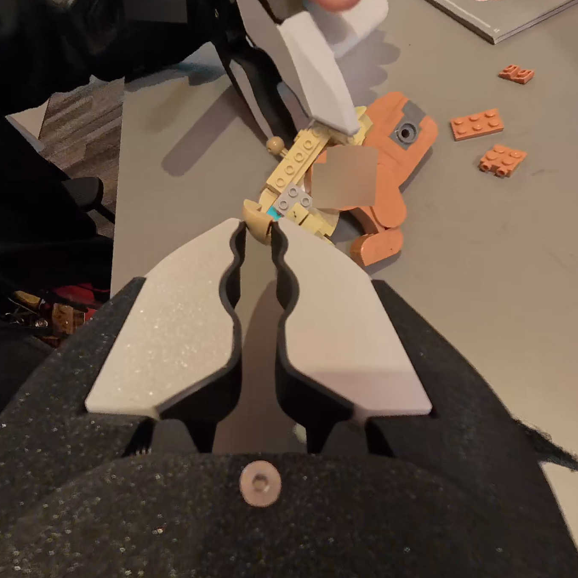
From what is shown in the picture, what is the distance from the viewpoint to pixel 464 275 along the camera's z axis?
17.4 centimetres

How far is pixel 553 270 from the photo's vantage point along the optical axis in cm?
16.4

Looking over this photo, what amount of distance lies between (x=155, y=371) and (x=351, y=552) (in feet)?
0.144

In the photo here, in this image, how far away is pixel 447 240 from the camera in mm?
183

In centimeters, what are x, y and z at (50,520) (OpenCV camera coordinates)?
(-3.2, 3.0, 4.7)

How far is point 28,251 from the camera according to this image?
0.974 ft

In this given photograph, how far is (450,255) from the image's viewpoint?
0.180 m

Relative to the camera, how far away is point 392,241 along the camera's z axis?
0.177m

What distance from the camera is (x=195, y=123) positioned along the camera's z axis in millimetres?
299

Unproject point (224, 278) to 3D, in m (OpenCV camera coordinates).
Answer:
(-0.018, -0.004, 0.094)

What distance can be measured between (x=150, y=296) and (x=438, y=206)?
0.542 ft

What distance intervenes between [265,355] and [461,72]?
0.733 feet

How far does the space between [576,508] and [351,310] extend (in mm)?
115

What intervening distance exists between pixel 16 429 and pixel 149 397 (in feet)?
0.073

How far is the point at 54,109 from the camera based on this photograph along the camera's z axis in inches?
94.24

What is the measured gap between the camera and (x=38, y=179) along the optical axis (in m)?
0.336

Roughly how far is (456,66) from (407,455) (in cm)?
26.0

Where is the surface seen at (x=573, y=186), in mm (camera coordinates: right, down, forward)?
(137, -52, 174)
